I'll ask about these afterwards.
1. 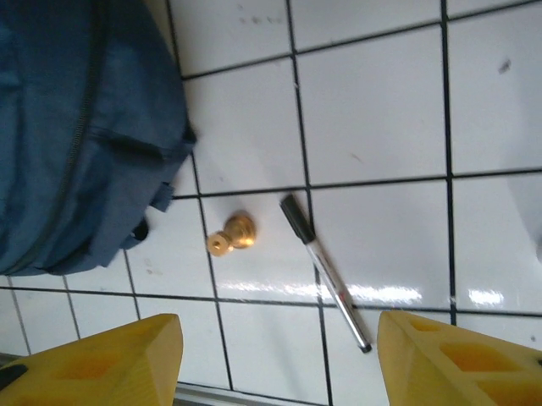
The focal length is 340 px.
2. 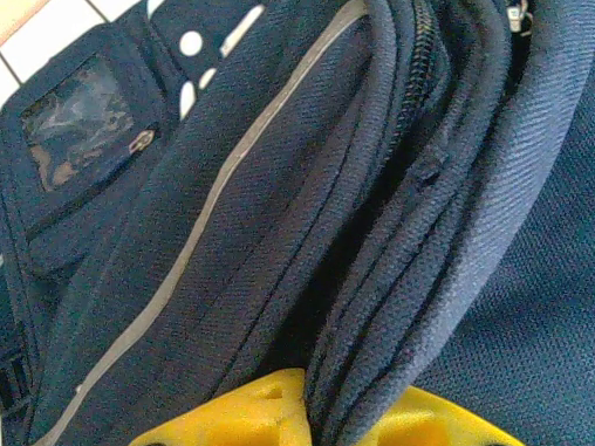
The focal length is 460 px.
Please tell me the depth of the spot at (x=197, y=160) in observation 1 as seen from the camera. Roughly 11.5 inches.
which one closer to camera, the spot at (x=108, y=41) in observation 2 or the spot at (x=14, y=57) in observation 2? The spot at (x=108, y=41) in observation 2 is nearer.
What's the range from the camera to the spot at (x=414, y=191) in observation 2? Estimated at 3.0 inches.
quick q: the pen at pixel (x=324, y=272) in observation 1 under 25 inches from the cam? yes
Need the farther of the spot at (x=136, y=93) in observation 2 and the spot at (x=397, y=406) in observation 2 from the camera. It's the spot at (x=136, y=93) in observation 2.
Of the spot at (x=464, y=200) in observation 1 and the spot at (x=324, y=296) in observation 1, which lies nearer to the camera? The spot at (x=464, y=200) in observation 1 is closer to the camera.
